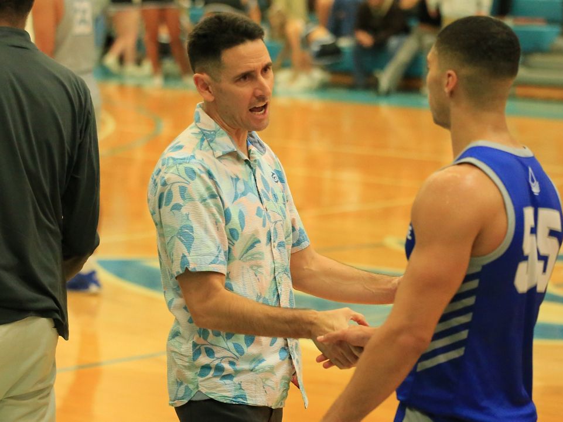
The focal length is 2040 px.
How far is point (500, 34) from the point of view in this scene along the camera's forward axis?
14.5 ft

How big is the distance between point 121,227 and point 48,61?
9590 millimetres

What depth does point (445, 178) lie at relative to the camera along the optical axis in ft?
13.7

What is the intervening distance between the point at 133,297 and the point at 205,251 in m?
6.80

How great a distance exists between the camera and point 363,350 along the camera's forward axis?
14.7 feet

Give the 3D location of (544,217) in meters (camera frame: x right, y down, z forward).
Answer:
(0.57, 0.01, 4.38)

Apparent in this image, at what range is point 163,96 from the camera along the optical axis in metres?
32.3

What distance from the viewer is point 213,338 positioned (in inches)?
198

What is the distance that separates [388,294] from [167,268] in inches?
28.2

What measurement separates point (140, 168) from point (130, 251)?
585cm

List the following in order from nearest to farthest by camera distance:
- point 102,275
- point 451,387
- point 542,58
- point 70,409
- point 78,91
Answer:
point 451,387
point 78,91
point 70,409
point 102,275
point 542,58

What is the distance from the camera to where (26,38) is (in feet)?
17.0

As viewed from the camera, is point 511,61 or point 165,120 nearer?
point 511,61

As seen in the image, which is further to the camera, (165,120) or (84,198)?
(165,120)

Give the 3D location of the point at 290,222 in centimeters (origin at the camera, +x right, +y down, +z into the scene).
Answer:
(2, 3, 551)

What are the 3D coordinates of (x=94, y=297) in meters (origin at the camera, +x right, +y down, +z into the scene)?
(-1.06, 0.49, 11.56)

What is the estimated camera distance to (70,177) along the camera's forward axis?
17.7 ft

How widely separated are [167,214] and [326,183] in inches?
522

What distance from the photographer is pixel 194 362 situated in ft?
16.6

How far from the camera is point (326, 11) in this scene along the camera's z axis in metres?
36.2

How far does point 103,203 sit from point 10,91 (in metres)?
11.4

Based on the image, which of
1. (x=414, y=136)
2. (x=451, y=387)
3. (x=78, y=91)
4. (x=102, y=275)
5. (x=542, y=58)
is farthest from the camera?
(x=542, y=58)

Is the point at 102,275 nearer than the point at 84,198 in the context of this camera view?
No
